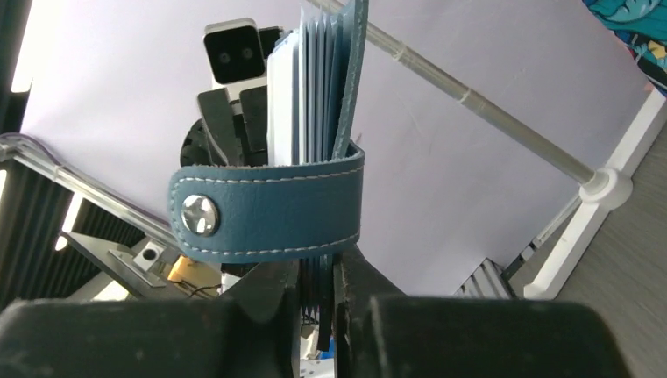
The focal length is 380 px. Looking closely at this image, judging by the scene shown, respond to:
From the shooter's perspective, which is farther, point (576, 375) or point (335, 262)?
point (335, 262)

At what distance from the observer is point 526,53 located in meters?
0.61

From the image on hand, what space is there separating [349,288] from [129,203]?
0.80m

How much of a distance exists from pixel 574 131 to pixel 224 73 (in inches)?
23.69

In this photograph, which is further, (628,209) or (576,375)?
(628,209)

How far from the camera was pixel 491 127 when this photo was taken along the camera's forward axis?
0.65m

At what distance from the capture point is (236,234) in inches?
3.69

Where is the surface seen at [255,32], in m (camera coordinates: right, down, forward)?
(-0.059, -0.118, 0.285)

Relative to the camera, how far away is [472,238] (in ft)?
2.38

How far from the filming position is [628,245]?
46.6 centimetres

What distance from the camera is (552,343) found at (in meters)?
0.03

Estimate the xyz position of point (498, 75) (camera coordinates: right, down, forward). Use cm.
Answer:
(26.9, -18.5, 62.5)

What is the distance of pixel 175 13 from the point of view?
2.058ft

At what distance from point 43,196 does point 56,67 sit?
2744mm

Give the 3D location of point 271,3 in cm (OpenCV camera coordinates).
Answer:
(-10.1, -29.9, 60.7)

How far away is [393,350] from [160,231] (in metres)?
0.81

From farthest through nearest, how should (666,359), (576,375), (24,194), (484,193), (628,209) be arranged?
(24,194)
(484,193)
(628,209)
(666,359)
(576,375)

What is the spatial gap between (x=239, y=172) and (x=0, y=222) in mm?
3396

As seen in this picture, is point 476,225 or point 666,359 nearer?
point 666,359

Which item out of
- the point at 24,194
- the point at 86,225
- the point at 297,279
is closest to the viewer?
the point at 297,279

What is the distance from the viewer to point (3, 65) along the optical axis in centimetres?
185.5

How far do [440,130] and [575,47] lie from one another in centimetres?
23.7

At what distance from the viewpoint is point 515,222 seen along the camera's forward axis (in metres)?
0.70
